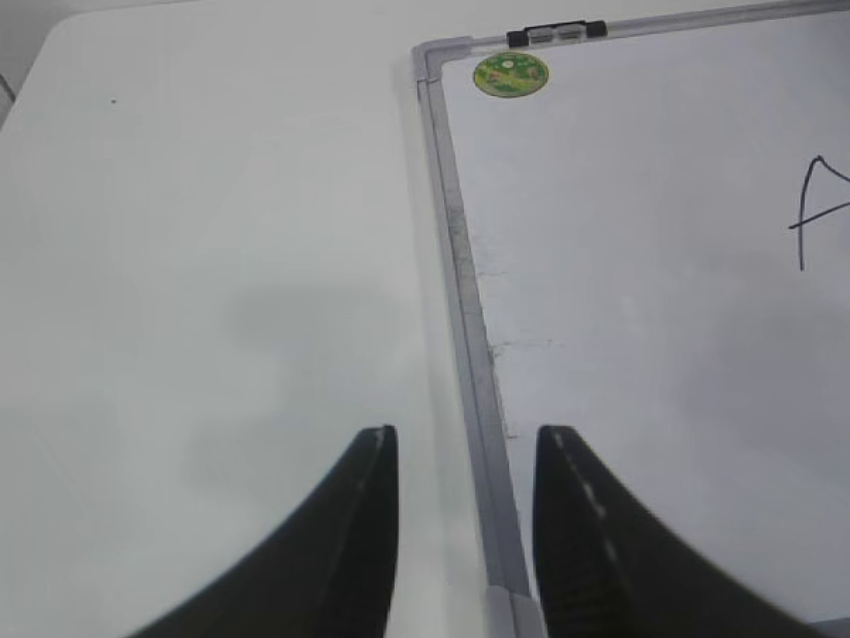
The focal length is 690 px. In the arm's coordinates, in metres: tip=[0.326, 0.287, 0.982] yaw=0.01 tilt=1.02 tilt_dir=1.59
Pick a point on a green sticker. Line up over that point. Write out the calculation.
Green sticker: at (507, 75)
Where the gripper would land: below the image
Error right in the image ≈ 0.032 m
Error up in the image ≈ 0.394 m
Image right, in the arm's axes = (cos(yaw), sin(yaw)) = (cos(0.01), sin(0.01)) = (1.000, 0.010)
Image up, in the arm's axes = (-sin(yaw), cos(yaw)) = (-0.010, 1.000)
Move = error right × image right + error up × image up = 0.032 × (1.000, 0.010) + 0.394 × (-0.010, 1.000) = (0.028, 0.394) m
New position = tip + move = (0.326, 0.287) + (0.028, 0.394) = (0.354, 0.681) m
Length of the move = √(0.028² + 0.394²) = 0.395 m
Already lined up (within 0.02 m)? 0.395 ≥ 0.02, so no
